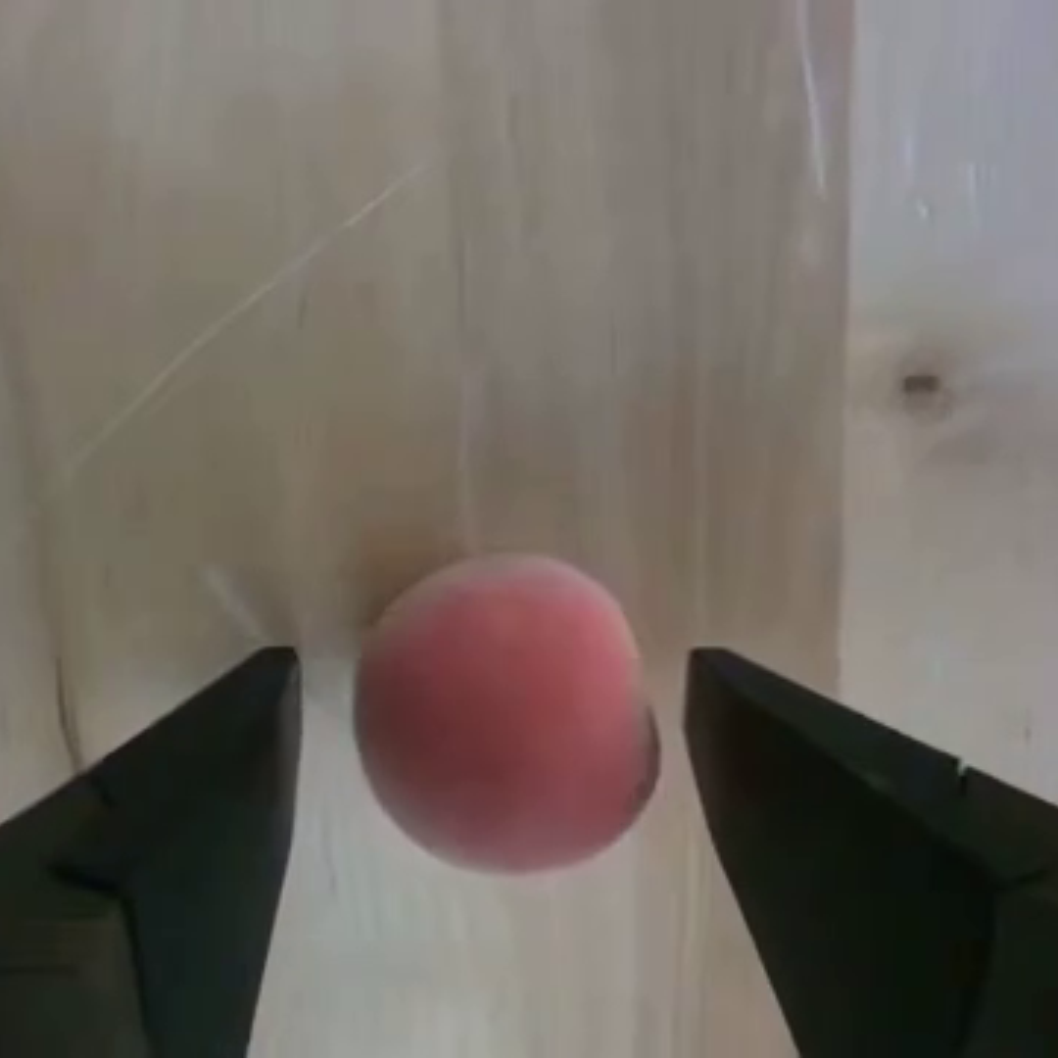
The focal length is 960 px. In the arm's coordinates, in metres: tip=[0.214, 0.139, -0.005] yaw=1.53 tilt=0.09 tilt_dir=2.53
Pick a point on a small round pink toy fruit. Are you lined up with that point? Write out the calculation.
Small round pink toy fruit: at (501, 709)
Spot straight below the gripper: (519, 683)
Error right in the picture ~ -0.005 m
Error up in the picture ~ 0.006 m (as if seen from straight overhead; perspective puts the point's pixel below the landing spot)
Picture right, in the arm's axes = (cos(yaw), sin(yaw)) = (cos(1.53), sin(1.53)) = (0.041, 0.999)
Picture up, in the arm's axes = (-sin(yaw), cos(yaw)) = (-0.999, 0.041)
Move = error right * picture right + error up * picture up = -0.005 * (0.041, 0.999) + 0.006 * (-0.999, 0.041) = (-0.006, -0.005) m
New position = tip + move = (0.214, 0.139) + (-0.006, -0.005) = (0.208, 0.134) m
Distance to move = sqrt((-0.006)**2 + (-0.005)**2) = 0.008 m
Lined up (within 0.02 m)? 0.008 < 0.02, so yes
